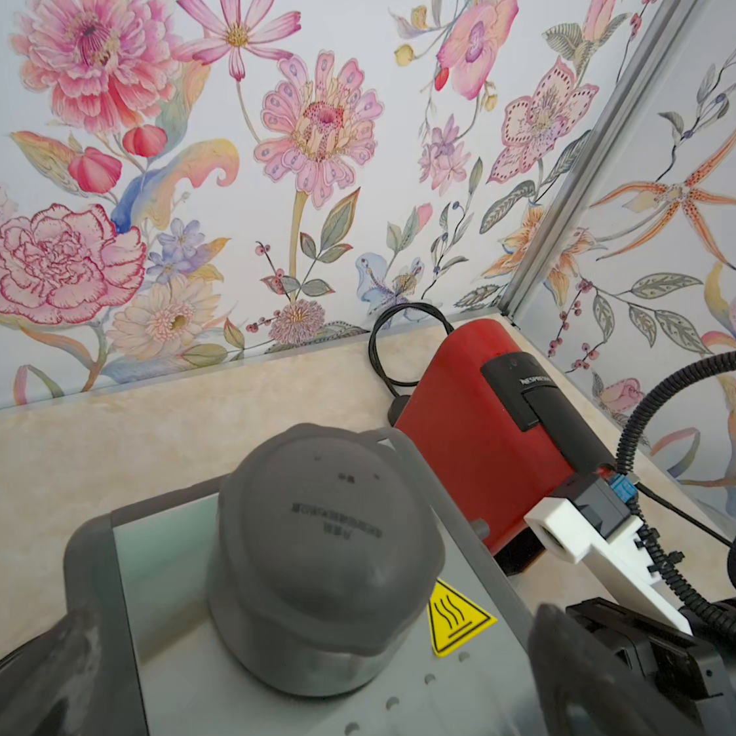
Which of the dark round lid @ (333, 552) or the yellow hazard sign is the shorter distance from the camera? The dark round lid
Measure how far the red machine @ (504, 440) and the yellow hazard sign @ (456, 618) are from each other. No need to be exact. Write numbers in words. Twenty-four centimetres
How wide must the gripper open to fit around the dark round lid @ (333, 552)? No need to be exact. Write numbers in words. Seven centimetres
